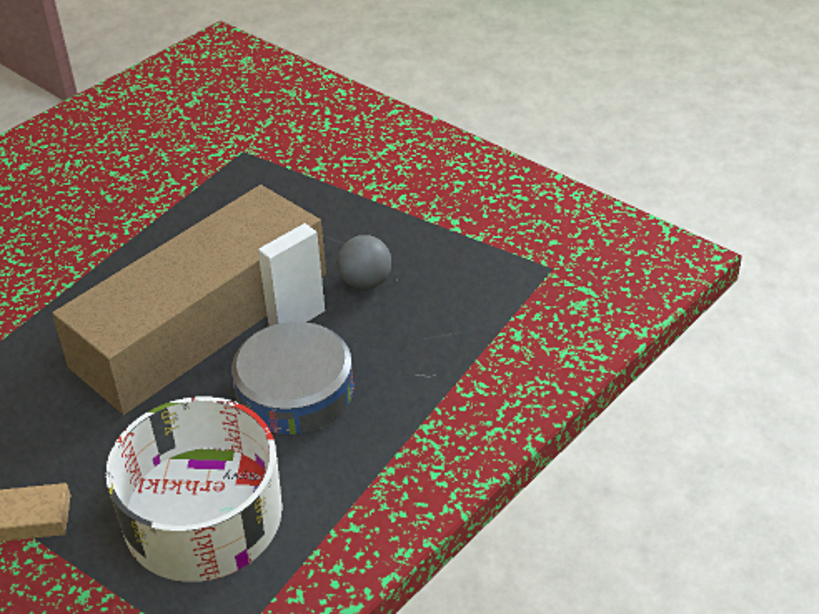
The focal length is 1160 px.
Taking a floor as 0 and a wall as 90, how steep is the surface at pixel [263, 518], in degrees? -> 89°.
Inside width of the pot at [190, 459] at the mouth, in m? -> 0.100 m.
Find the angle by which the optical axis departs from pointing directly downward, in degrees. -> 47°.
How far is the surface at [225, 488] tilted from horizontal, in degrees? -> 0°.
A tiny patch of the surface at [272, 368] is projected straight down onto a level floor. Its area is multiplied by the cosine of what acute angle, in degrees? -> 0°.
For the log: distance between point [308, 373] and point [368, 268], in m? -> 0.121 m.
